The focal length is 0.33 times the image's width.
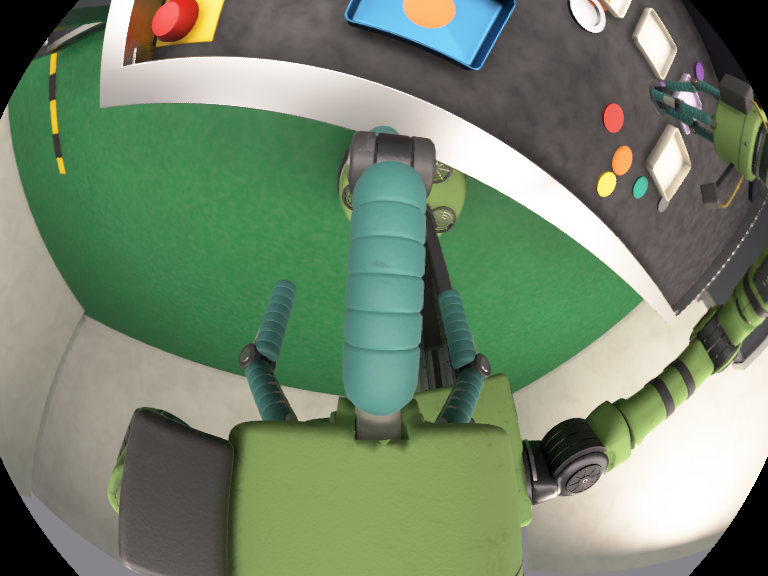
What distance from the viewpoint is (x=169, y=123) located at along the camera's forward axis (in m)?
0.763

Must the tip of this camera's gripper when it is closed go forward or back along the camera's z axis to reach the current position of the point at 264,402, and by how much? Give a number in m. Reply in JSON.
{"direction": "back", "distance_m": 0.043}

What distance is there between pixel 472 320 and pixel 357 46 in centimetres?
207.4

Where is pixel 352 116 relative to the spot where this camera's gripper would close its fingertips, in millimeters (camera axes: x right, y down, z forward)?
(-26, -160, 90)

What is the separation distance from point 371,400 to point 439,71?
1.118 feet

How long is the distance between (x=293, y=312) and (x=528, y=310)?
6.519 feet

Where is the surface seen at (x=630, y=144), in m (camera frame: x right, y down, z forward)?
(0.436, -0.254, 0.239)

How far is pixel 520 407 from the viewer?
11.634 ft

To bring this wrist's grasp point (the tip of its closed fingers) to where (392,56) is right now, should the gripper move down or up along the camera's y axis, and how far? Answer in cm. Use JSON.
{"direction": "up", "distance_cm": 25.3}

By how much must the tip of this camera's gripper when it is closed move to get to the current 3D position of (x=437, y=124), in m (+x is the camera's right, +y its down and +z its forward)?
(0.063, -0.156, 0.097)

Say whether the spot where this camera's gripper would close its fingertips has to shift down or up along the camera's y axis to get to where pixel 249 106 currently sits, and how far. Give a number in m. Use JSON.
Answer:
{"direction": "up", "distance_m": 0.178}

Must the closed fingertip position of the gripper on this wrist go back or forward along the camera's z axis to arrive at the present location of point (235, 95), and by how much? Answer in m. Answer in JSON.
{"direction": "forward", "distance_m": 0.054}

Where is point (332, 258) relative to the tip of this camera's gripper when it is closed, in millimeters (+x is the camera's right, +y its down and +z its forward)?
(-308, -161, 1382)

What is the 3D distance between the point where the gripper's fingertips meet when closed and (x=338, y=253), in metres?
1.393

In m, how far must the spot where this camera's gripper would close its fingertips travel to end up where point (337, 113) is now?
0.189

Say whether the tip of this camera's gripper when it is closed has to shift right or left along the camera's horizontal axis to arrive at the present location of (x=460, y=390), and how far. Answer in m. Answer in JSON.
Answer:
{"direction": "right", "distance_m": 0.041}

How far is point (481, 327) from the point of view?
2.125 m

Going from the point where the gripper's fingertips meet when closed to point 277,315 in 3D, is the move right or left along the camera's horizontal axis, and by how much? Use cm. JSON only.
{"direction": "left", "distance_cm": 4.9}

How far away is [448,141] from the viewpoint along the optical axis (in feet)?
0.789

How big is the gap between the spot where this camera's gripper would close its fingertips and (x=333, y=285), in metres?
1.595
